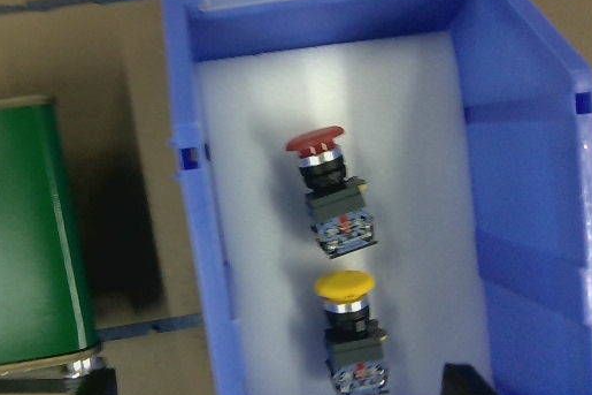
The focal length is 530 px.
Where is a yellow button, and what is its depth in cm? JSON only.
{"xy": [345, 286], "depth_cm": 33.9}
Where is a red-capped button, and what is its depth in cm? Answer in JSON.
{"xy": [315, 142], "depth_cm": 32.4}
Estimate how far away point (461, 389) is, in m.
0.132
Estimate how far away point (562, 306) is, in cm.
28.6
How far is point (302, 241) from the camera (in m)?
0.363
